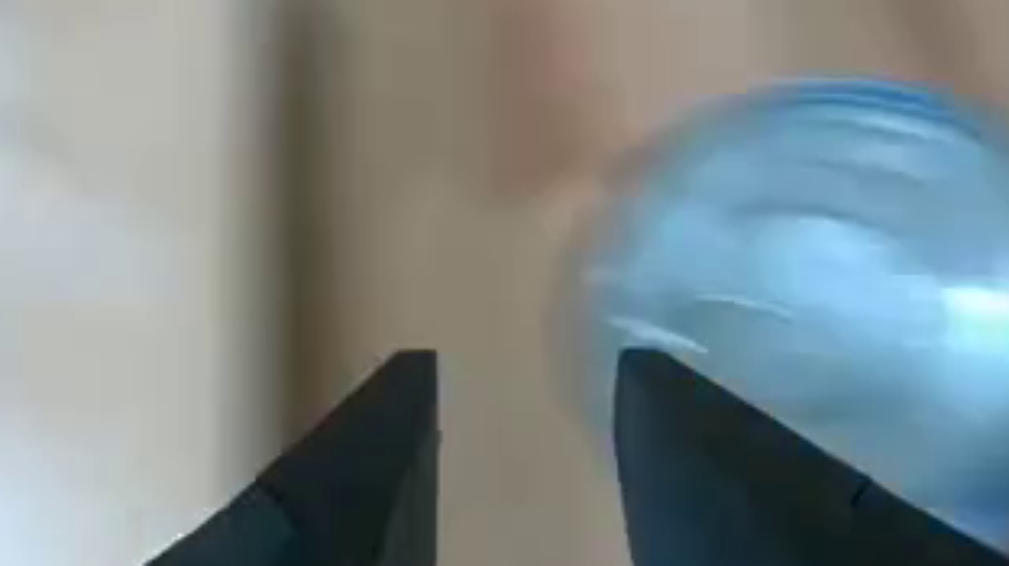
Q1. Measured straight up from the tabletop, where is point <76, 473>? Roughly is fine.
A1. 4 cm

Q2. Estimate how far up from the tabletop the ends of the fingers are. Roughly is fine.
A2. 11 cm

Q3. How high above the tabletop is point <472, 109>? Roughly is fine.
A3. 0 cm

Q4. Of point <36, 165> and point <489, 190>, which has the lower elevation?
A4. point <489, 190>

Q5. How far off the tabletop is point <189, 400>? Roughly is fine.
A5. 4 cm

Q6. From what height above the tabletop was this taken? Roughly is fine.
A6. 21 cm

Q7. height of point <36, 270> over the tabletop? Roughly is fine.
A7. 4 cm

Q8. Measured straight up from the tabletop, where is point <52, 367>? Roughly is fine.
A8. 4 cm

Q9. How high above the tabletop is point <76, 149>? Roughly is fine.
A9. 4 cm

